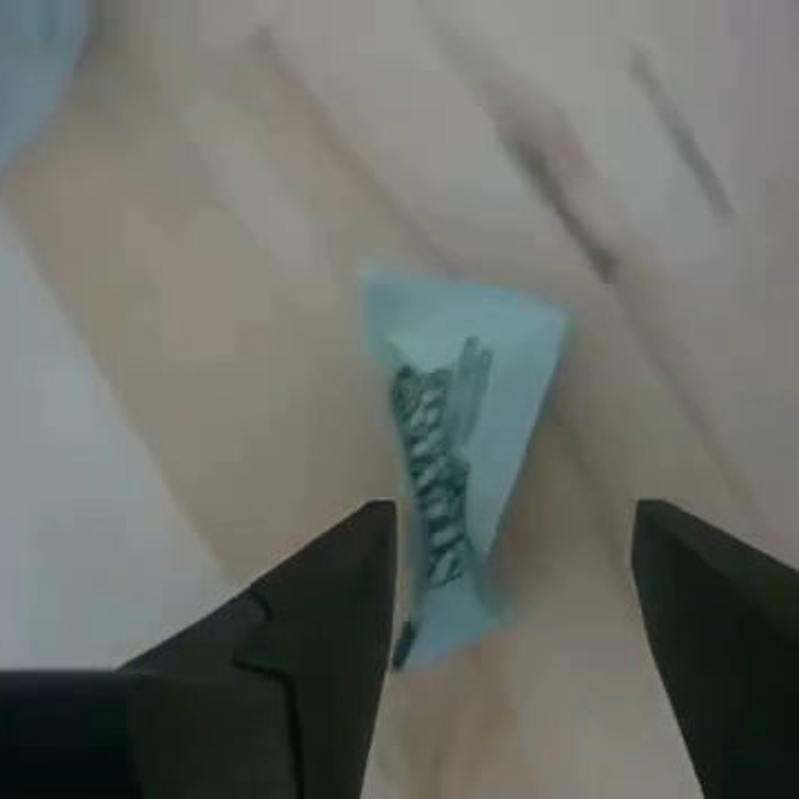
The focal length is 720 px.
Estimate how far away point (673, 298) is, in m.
0.111
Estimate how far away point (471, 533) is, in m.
0.107
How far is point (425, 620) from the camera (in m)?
0.110
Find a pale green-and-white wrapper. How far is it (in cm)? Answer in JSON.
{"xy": [469, 340], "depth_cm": 10.9}
